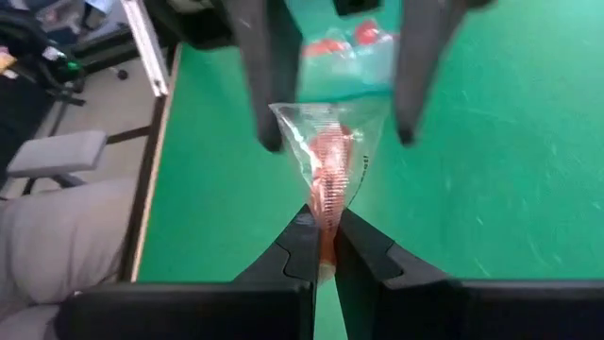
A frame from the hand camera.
Query: Identify whichever of the spot at pixel <127, 311> and the spot at pixel <379, 183> lies farther from the camera.
Result: The spot at pixel <379, 183>.
Query: From this vantage point, how far off is the spot at pixel <149, 59>?
Result: 43.5 cm.
Query: If you stretched a string from the spot at pixel <379, 183> straight to the spot at pixel <295, 39>, how long would it be?
Result: 17.2 cm.
Query: how far away is the spot at pixel <295, 39> from the camera in this shot
Result: 13.1 cm.
Query: What is the range offset of the spot at pixel <50, 47> behind the spot at pixel <539, 274>?
Result: 30.6 cm.
Query: How far is the spot at pixel <561, 33> from where the picture was taken?
Result: 29.1 cm.
